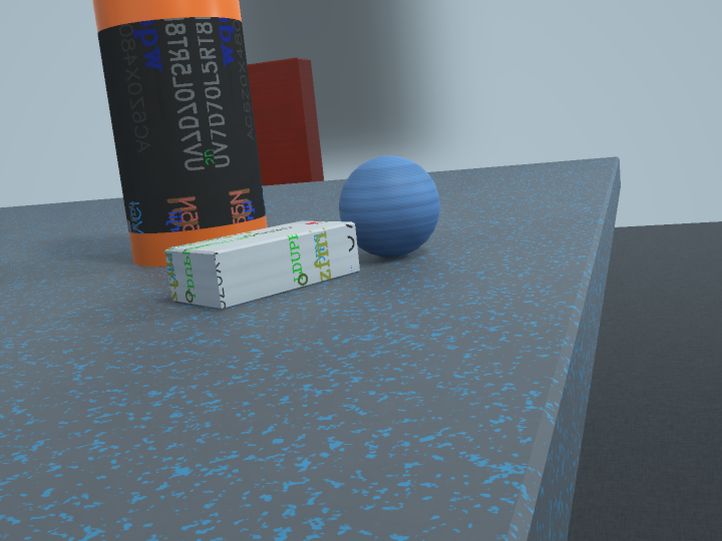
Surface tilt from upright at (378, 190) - 25°
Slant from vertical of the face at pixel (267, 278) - 0°
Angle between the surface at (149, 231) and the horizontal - 89°
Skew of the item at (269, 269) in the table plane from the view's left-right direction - 44°
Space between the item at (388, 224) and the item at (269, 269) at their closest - 0.010 meters
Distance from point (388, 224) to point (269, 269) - 0.056 meters
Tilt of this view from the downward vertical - 80°
